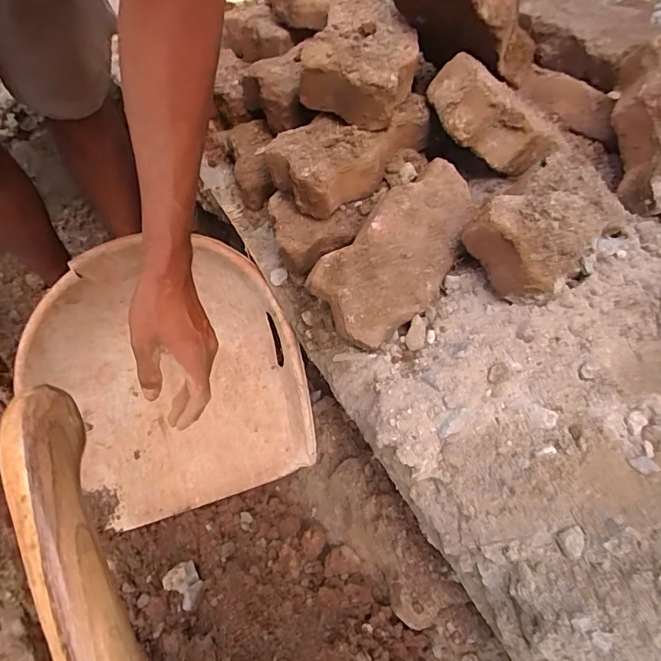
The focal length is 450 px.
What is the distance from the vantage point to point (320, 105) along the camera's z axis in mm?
525

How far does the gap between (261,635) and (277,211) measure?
0.512 metres

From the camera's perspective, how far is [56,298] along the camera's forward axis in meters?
0.665

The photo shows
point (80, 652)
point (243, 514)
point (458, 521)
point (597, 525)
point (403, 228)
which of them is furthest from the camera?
point (243, 514)

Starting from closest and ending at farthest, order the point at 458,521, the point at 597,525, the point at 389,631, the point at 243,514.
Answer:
1. the point at 597,525
2. the point at 458,521
3. the point at 389,631
4. the point at 243,514

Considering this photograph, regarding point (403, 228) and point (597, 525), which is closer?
point (597, 525)

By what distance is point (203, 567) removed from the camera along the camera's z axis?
0.622m

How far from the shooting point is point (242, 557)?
63.1cm

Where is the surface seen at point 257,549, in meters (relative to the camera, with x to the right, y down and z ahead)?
(-0.103, 0.308, 0.633)

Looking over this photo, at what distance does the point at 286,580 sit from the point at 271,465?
0.153 meters

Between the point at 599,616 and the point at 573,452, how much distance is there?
0.130 m

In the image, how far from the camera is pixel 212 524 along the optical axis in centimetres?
66.1

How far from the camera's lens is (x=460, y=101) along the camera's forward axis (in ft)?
1.588

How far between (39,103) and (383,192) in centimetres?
39.6

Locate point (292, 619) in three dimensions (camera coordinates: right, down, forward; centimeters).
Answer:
(-4.6, 35.3, 55.1)

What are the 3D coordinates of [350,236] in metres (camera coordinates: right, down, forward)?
(0.024, -0.114, 0.548)

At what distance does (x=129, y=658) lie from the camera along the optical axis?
229mm

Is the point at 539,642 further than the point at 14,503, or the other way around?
the point at 539,642

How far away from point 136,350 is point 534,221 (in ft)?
1.305

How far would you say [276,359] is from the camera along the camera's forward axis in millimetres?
698

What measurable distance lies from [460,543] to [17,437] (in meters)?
0.389

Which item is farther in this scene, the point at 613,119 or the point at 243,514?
the point at 243,514

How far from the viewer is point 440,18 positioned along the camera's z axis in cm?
48.4
